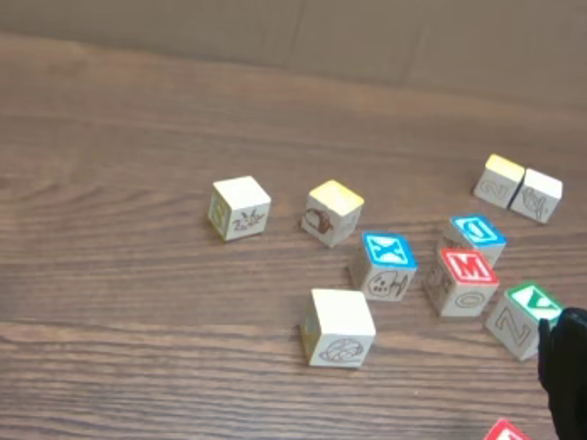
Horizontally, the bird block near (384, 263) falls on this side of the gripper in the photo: right
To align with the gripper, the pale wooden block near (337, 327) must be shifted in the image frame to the left.
